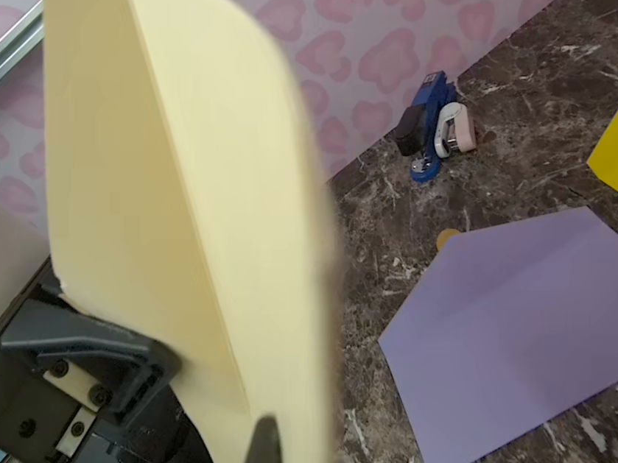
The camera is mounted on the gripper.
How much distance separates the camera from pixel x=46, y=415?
202 mm

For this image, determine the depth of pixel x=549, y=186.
493 mm

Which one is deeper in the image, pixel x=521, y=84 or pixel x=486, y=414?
pixel x=521, y=84

